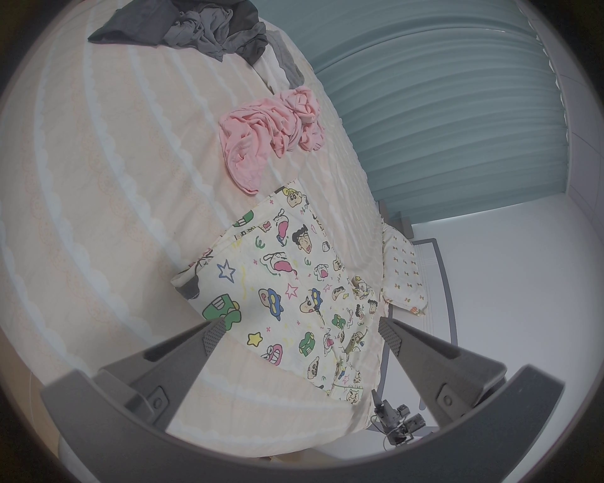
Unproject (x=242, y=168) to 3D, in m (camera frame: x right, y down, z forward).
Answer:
(-0.091, -0.113, 0.229)

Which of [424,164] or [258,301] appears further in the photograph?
[424,164]

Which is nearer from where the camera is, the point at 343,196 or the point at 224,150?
the point at 224,150

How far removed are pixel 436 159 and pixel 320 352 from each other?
1.617m

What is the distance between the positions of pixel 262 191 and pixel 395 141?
54.39 inches

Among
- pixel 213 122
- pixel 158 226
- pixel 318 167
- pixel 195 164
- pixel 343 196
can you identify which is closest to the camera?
pixel 158 226

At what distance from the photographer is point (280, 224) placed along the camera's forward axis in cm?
26.6

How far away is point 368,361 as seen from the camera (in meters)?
0.567

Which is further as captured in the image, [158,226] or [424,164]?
[424,164]

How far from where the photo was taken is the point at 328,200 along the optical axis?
1.518 ft

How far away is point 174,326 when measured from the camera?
0.126m

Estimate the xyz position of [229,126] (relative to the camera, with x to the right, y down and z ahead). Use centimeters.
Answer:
(-11.0, -17.6, 20.4)

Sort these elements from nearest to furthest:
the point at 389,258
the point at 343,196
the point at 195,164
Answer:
the point at 195,164 < the point at 343,196 < the point at 389,258

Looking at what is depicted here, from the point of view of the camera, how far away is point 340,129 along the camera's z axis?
83.6 centimetres

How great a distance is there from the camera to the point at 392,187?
140.3 cm

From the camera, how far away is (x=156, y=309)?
117 millimetres

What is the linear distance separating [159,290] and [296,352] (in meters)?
0.224

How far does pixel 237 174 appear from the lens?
21.8 centimetres

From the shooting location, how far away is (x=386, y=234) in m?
1.168

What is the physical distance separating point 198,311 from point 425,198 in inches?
73.88

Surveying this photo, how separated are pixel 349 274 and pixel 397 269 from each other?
2.219 feet

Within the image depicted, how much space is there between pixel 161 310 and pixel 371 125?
1539 mm

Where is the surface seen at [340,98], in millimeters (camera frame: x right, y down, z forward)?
(308, -1112, 991)
